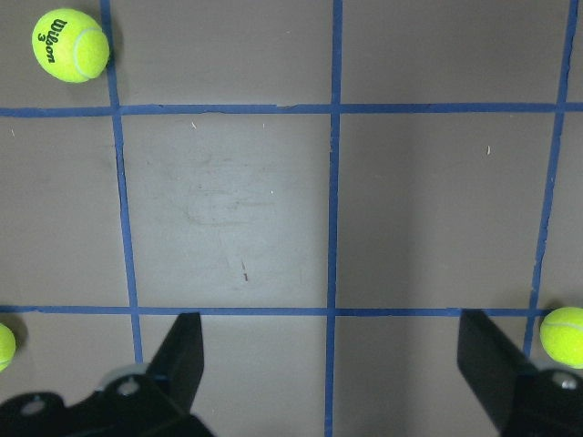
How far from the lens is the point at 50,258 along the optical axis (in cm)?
50.4

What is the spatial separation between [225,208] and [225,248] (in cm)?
4.8

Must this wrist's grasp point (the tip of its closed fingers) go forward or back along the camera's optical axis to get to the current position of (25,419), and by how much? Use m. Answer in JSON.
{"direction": "back", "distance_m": 0.071}

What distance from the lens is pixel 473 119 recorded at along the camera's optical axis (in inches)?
18.04

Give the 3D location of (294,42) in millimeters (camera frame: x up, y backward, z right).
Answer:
(182, -443, -5)

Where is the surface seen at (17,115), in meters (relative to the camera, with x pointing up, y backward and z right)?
(0.112, -0.465, -0.309)

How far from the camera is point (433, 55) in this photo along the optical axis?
1.456 feet

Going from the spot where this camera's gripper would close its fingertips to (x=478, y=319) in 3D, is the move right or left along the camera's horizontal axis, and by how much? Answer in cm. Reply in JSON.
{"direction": "right", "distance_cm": 4.5}

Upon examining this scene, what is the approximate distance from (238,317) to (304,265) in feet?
0.344

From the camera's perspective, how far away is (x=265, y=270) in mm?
503

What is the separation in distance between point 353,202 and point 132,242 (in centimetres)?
26.1

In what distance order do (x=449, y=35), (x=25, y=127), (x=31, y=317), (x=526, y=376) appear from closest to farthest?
1. (x=526, y=376)
2. (x=449, y=35)
3. (x=25, y=127)
4. (x=31, y=317)

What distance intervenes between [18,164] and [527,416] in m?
0.544

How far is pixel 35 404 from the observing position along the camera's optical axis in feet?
0.302

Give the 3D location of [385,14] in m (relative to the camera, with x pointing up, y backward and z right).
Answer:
(0.208, -0.435, 0.089)

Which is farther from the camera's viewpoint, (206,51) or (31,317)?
(31,317)

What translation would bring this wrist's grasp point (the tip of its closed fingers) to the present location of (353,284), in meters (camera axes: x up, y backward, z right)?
(-0.041, -0.346, 0.054)

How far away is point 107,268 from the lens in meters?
0.506

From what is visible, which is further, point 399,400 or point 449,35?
point 399,400

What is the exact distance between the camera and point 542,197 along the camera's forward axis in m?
0.477

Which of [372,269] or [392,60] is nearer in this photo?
[392,60]

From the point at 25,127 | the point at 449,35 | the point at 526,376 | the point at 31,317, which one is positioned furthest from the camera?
the point at 31,317

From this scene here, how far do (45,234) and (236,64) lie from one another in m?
0.298

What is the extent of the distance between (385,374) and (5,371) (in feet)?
1.587

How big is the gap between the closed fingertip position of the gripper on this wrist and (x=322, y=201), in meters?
0.328

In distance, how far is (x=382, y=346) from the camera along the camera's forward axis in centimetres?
52.4

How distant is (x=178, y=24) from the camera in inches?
17.36
